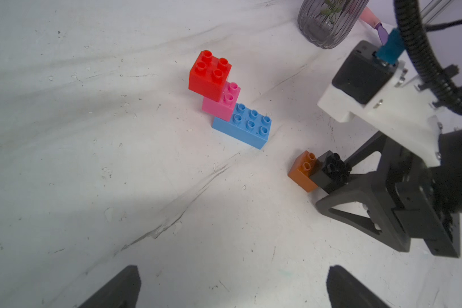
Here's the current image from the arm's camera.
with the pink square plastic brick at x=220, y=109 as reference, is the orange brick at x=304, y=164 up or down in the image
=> down
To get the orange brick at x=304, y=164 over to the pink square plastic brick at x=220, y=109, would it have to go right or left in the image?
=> left
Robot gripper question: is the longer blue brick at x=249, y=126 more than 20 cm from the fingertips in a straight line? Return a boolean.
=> false
